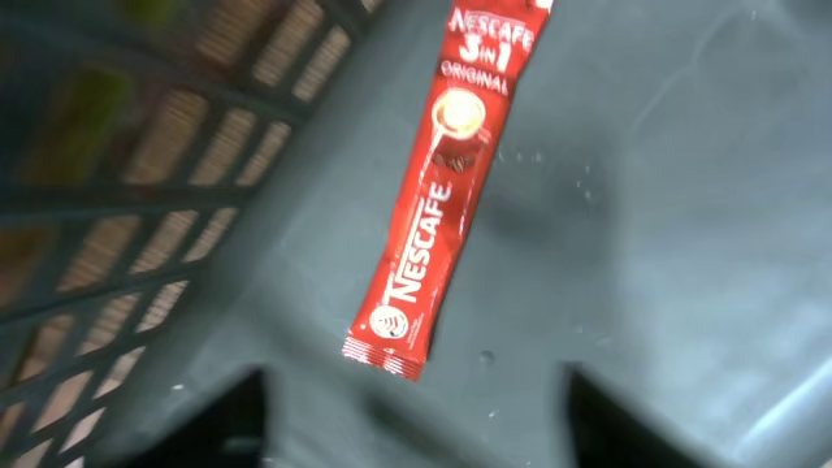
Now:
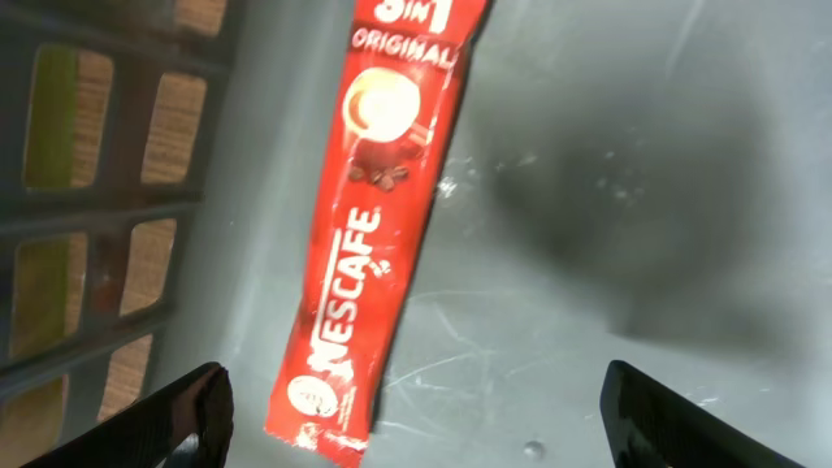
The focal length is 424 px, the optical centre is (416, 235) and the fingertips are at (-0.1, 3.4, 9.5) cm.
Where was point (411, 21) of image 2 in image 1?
[485, 61]
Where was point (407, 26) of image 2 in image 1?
[482, 63]
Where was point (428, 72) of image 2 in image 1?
[492, 94]
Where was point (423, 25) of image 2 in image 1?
[492, 64]
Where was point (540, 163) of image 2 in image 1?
[545, 162]
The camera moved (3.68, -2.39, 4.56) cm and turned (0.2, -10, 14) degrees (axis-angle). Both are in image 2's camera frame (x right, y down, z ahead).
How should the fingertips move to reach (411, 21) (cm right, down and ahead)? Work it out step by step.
In image 1: (485, 61)
Lens distortion: small
Without the rotation = (485, 61) rotated by (-0.2, 10, -14) degrees = (516, 35)
Parallax in x = 516 − 411 = 105 px
Pixels from centre = 516 − 416 = 100 px
Depth = (focal length × move right − pixels from centre × move ahead) / parallax = (424 × 3.68 − 100 × 4.56) / 105 = (1560.32 − 456) / 105 = 1104.32 / 105 = 10.5 cm
Right of the camera = (x − centre x) × depth / focal length = (411 − 416) × 10.5 / 424 = -0.1 cm
Down from the camera = (y − centre y) × depth / focal length = (21 − 235) × 10.5 / 424 = -5.3 cm
Offset = (right, down, depth) − fingertips = (-0.1, -5.3, 10.5) − (-0.1, 3.4, 9.5) = (0.0, -8.7, 1.0) cm
Would closing now pinch that exact spot? no
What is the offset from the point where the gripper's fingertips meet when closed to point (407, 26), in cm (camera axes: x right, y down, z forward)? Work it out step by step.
In image 1: (482, 63)
Lens distortion: small
Without the rotation = (482, 63) rotated by (-0.2, 10, -14) degrees = (514, 38)
Parallax in x = 514 − 407 = 107 px
Pixels from centre = 514 − 416 = 98 px
Depth = (focal length × move right − pixels from centre × move ahead) / parallax = (424 × 3.68 − 98 × 4.56) / 107 = (1560.32 − 446.88) / 107 = 1113.44 / 107 = 10.4 cm
Right of the camera = (x − centre x) × depth / focal length = (407 − 416) × 10.4 / 424 = -0.2 cm
Down from the camera = (y − centre y) × depth / focal length = (26 − 235) × 10.4 / 424 = -5.1 cm
Offset = (right, down, depth) − fingertips = (-0.2, -5.1, 10.4) − (-0.1, 3.4, 9.5) = (-0.1, -8.5, 0.9) cm
Would closing now pinch that exact spot? no
